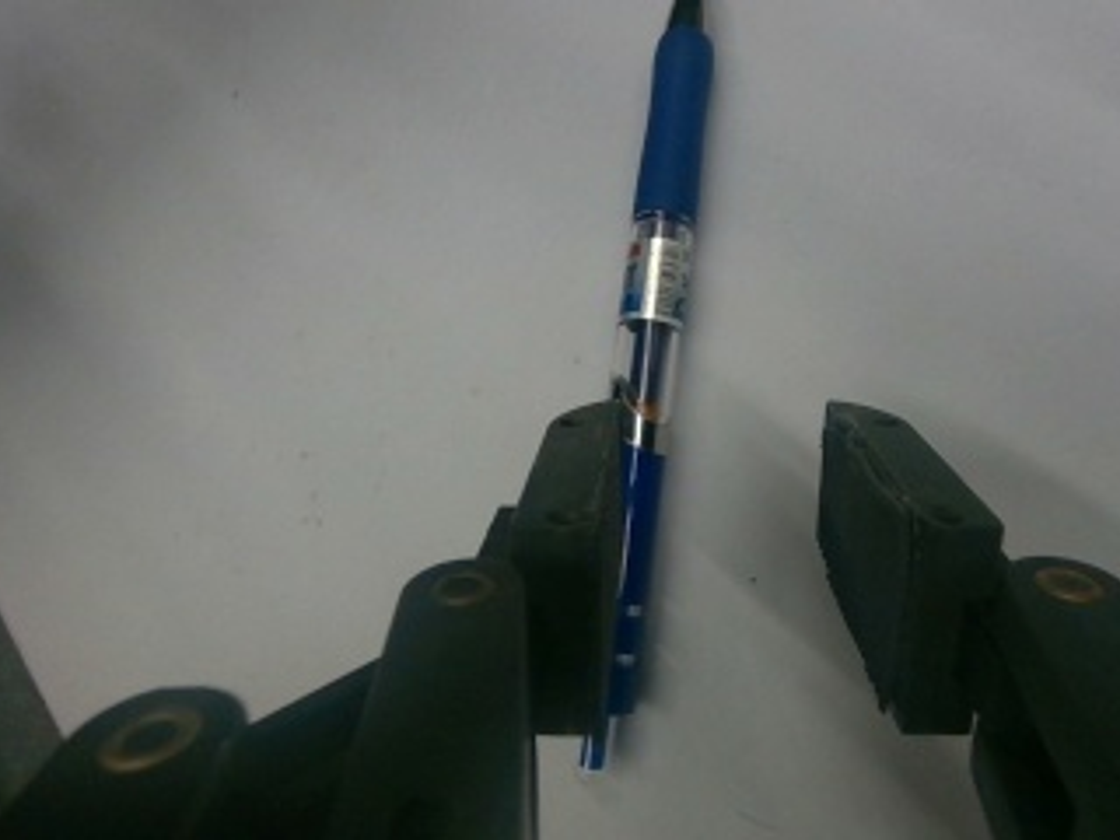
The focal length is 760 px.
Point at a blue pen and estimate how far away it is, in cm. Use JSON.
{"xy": [666, 208], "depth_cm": 13.6}
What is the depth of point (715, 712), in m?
0.123
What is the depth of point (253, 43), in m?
0.194
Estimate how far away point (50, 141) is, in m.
0.211
